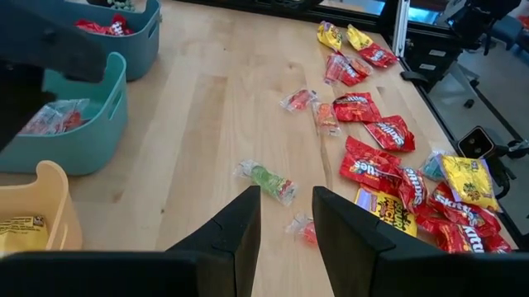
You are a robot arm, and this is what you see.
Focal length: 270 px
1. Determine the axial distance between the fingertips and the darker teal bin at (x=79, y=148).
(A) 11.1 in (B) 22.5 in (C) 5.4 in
C
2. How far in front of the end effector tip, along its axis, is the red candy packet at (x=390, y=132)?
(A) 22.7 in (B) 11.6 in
B
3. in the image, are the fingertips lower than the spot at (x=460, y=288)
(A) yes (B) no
B
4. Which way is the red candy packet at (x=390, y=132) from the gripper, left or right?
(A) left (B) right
B
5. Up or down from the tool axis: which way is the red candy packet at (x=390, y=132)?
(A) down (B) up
A
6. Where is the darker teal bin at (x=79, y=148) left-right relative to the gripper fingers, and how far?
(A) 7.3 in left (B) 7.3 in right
A
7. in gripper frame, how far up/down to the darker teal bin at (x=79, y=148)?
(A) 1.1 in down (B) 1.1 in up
A
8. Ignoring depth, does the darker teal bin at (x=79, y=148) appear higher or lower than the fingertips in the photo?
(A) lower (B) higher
B
